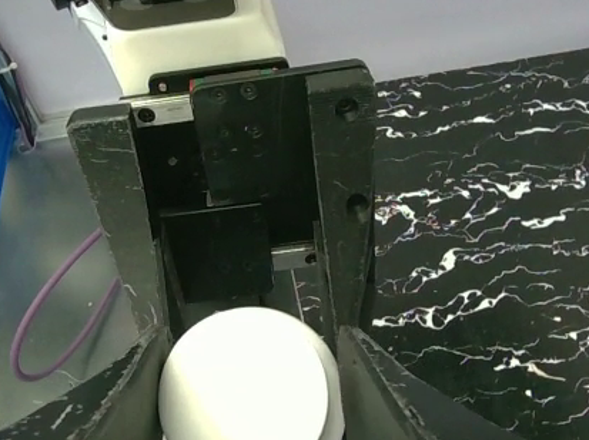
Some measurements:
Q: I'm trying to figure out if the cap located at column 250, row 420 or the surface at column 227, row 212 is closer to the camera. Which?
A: The cap located at column 250, row 420 sits closer.
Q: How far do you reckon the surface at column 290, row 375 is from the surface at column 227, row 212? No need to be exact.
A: That's roughly 9 centimetres.
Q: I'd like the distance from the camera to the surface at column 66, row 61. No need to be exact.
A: 69 centimetres from the camera.
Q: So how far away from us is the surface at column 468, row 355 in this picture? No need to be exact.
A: The depth is 55 centimetres.
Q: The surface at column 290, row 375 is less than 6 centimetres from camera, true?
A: No
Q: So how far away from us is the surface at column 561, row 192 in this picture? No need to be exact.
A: About 65 centimetres.
